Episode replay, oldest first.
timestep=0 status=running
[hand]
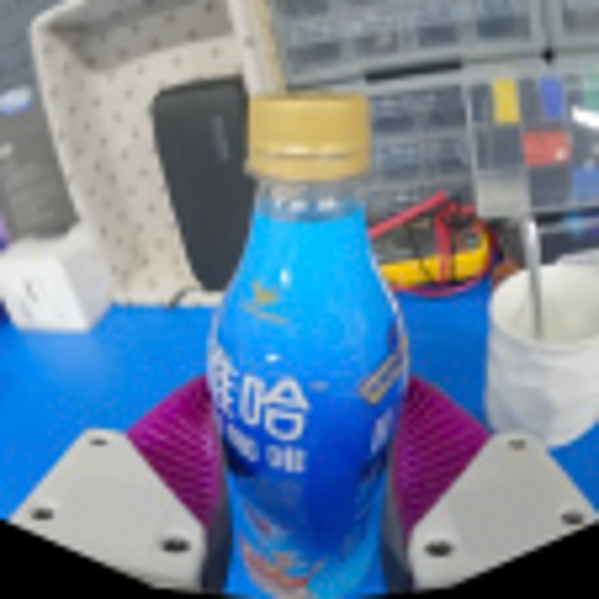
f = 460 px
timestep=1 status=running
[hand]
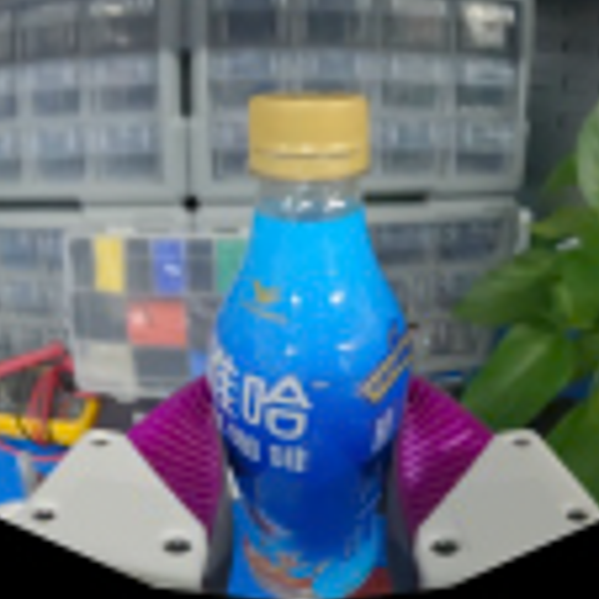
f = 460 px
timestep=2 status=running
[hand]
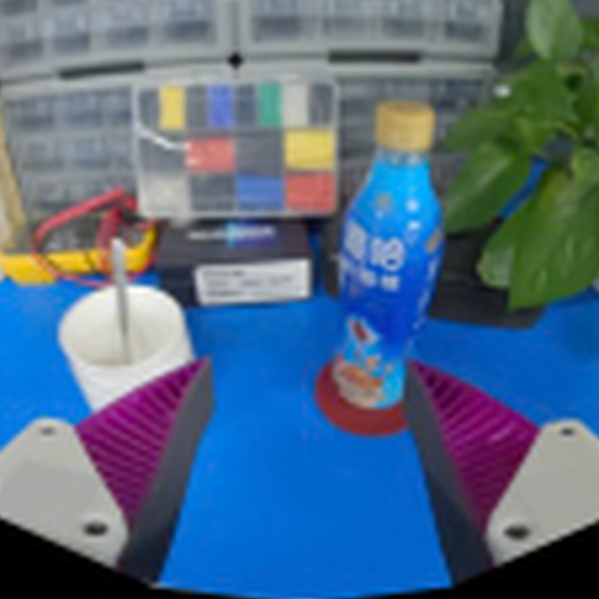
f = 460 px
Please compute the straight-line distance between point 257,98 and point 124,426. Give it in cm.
Just about 35.9 centimeters.

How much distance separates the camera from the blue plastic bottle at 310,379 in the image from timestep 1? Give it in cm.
Around 9.8 centimeters.

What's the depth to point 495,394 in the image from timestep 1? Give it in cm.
Point 495,394 in the image from timestep 1 sits about 25.9 centimeters away.

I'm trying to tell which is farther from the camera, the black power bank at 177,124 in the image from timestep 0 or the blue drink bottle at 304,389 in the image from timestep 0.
The farther one is the black power bank.

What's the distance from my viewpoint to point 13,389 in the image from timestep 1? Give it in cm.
It's about 35.9 centimeters away.

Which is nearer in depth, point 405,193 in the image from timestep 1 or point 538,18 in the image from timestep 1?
Point 405,193 in the image from timestep 1, I think.

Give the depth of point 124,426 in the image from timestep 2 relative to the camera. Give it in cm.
Close to 10.9 centimeters.

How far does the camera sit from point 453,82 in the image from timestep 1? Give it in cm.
32.3 centimeters, roughly.

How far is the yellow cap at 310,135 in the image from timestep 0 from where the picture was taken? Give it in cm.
8.8 centimeters or so.

